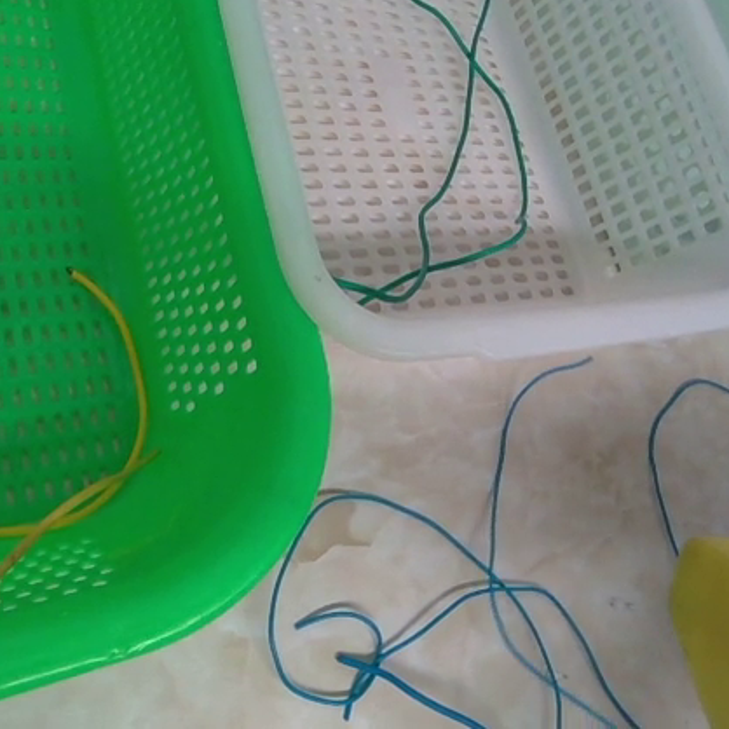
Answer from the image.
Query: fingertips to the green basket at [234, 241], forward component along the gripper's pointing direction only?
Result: ~5.4 inches
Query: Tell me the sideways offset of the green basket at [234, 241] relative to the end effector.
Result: left 1.2 inches
